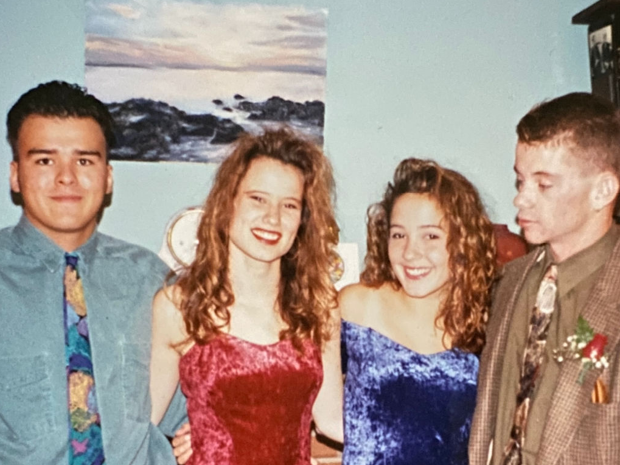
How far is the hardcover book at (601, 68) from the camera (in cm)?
256.4
